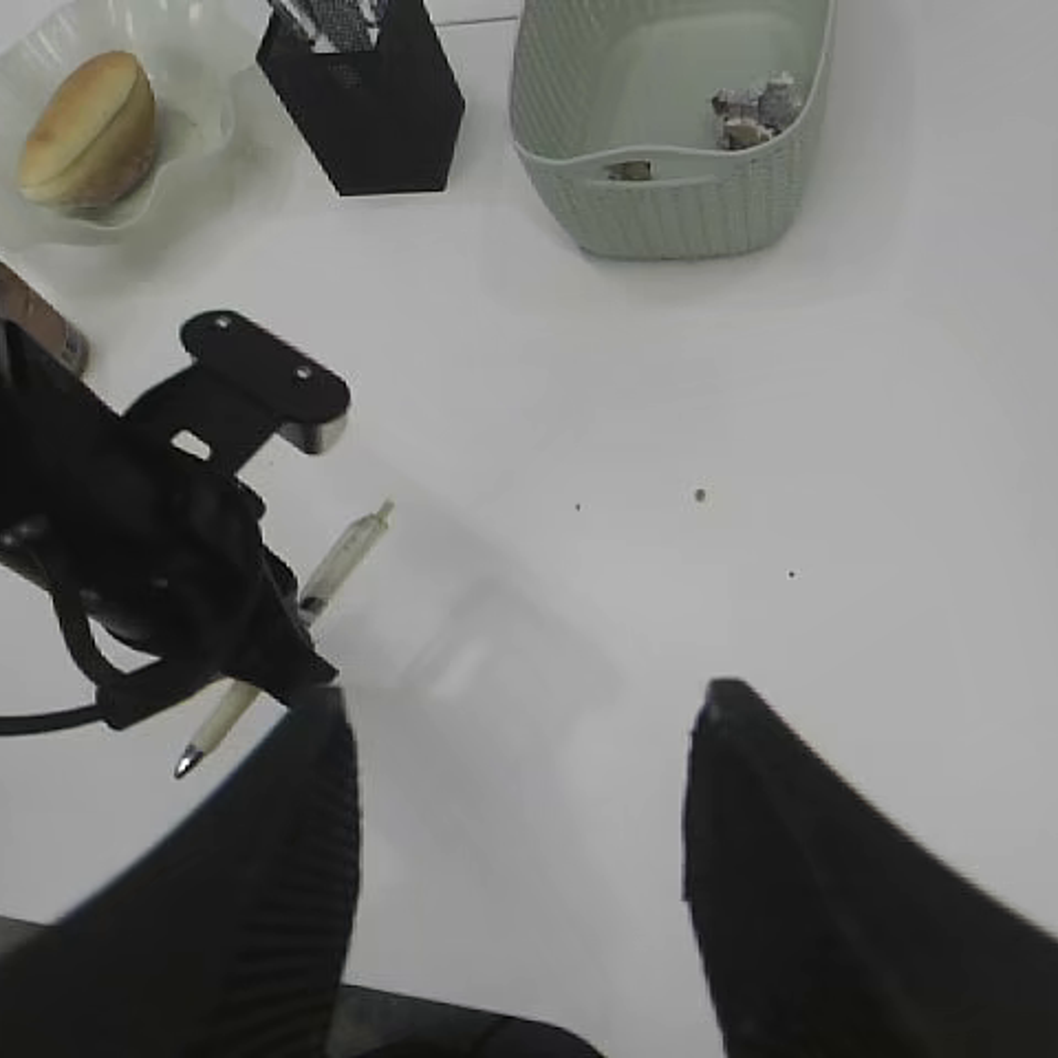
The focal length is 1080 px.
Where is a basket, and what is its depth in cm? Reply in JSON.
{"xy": [616, 78], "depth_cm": 65.2}
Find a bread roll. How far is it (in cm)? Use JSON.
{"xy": [91, 144], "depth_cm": 67.8}
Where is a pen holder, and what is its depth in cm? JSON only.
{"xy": [375, 111], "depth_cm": 60.1}
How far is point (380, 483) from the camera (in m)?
0.57
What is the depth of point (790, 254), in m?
0.57
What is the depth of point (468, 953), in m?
0.46
